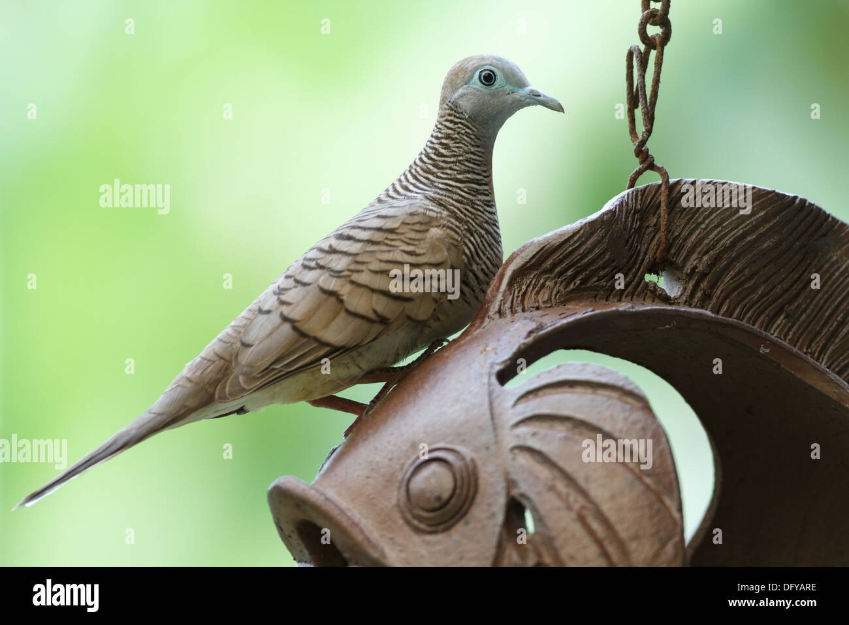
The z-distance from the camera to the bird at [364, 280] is 43.2 cm.
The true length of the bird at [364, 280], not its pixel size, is 20.0 cm.
